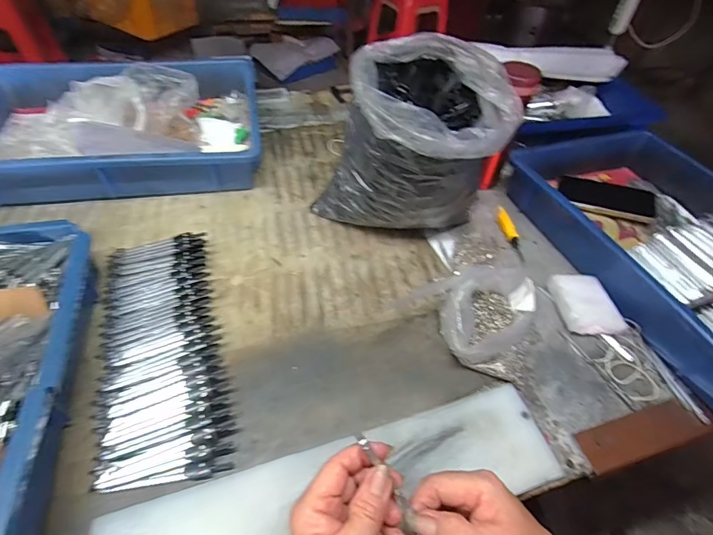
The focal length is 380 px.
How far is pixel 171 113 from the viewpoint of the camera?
623 millimetres

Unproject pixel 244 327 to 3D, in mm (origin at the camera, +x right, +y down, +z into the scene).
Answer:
(-130, 69, 446)

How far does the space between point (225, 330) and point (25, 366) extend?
0.173 m

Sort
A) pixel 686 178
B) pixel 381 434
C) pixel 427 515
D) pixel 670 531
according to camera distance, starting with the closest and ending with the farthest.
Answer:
1. pixel 427 515
2. pixel 381 434
3. pixel 686 178
4. pixel 670 531

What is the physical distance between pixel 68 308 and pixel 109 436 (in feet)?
0.418

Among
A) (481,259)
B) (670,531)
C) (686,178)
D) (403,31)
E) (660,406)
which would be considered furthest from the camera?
(403,31)

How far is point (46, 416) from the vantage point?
0.309m

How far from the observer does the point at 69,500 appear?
322 mm

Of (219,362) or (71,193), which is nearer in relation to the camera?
(219,362)

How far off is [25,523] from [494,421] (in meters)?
0.398

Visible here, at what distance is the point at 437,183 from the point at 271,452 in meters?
0.331

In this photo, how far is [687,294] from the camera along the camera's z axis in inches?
18.25

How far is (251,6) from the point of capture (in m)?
2.043

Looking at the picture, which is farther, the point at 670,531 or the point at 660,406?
the point at 670,531

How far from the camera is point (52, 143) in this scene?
510 millimetres

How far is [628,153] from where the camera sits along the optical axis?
25.58 inches

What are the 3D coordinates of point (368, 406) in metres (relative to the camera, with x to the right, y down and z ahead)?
(0.013, 0.143, 0.397)

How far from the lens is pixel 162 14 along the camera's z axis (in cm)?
168.3

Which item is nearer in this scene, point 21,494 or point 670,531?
point 21,494

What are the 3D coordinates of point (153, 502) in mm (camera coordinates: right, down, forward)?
(-169, 196, 320)

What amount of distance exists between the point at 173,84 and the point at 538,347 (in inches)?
26.17

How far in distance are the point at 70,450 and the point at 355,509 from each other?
0.281m

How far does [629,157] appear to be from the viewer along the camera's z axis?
0.653m
